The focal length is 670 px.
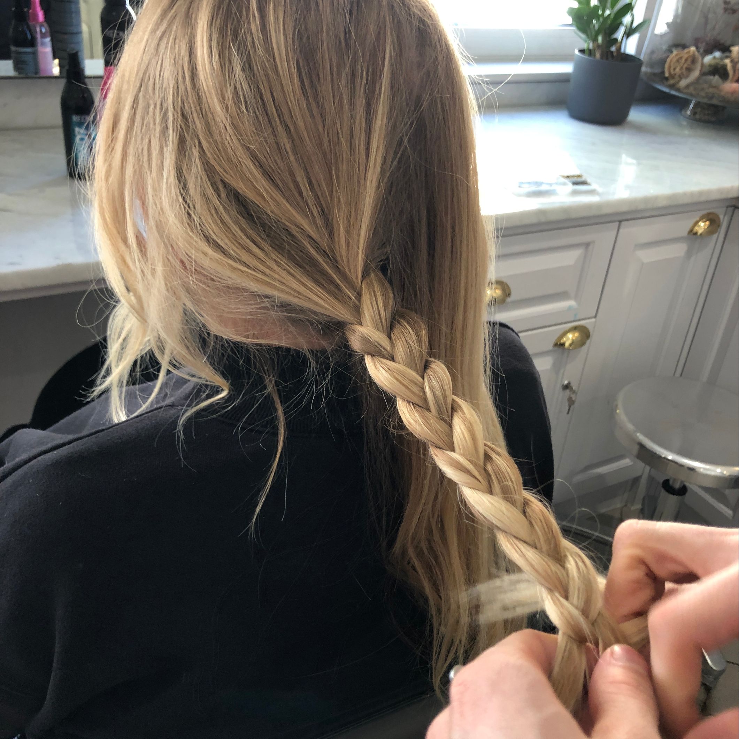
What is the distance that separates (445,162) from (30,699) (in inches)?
23.9

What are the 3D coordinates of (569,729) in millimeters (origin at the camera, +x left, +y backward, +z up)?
(-82, -273, -147)

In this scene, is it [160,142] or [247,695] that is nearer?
[160,142]

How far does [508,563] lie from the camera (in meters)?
0.64

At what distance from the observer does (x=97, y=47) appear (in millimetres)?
1277

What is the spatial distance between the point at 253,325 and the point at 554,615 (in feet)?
1.19

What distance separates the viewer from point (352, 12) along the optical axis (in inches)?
19.8

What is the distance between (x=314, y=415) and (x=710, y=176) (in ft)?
4.13

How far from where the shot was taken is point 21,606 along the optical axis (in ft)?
1.76

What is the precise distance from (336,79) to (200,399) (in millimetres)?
286

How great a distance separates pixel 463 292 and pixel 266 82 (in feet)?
0.84

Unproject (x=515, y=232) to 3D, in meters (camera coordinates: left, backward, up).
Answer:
(-0.26, -1.21, 0.25)

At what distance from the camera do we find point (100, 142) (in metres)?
0.60

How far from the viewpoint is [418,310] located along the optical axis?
0.62m

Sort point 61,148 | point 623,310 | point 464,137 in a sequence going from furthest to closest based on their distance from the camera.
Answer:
point 623,310 → point 61,148 → point 464,137

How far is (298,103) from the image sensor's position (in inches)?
19.4

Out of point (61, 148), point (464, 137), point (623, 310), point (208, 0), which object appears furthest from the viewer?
point (623, 310)

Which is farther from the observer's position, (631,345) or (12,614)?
(631,345)

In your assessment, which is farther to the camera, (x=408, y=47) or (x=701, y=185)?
(x=701, y=185)

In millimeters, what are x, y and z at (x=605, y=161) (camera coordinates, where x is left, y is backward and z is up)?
(-523, -1482, 461)

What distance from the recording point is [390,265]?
1.97 ft

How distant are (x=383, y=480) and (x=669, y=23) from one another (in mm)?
1653

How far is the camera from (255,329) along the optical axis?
60 cm
